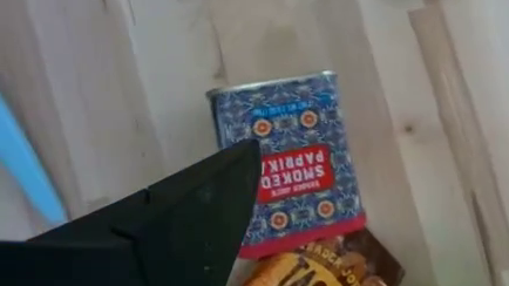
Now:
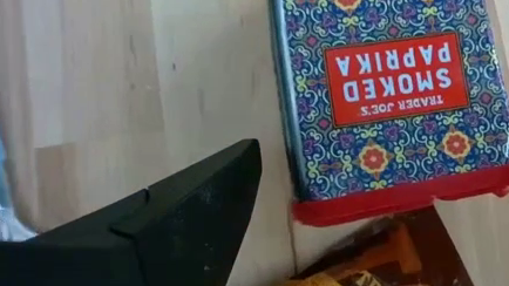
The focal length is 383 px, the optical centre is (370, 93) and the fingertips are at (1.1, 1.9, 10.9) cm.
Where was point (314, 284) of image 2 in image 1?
[278, 260]
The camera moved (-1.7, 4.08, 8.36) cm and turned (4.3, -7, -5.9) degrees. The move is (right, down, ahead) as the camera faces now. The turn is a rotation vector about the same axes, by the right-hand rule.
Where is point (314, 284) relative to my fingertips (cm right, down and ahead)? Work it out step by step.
Match in image 1: (278, 260)
Lens distortion: small
With the camera's turn undone = (278, 260) rotated by (-4.3, 7, 5.9) degrees = (306, 283)
Shift in x = 306 − 314 = -8 px, too small to triangulate
Estimated depth ≈ 12.5 cm
Right of the camera = (x − centre x) × depth / focal length = (314 − 370) × 12.5 / 383 = -1.8 cm
Down from the camera = (y − centre y) × depth / focal length = (284 − 93) × 12.5 / 383 = 6.2 cm
Offset = (right, down, depth) − fingertips = (-1.8, 6.2, 12.5) − (1.1, 1.9, 10.9) = (-2.9, 4.3, 1.6) cm
Between the fingers? no
